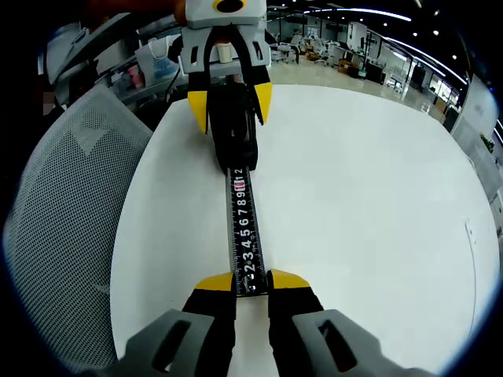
To grasp the tape measure at (244, 227), the gripper must open about 2.4 centimeters.
From the lens, the tape measure at (244, 227) is about 14.0 centimeters away.
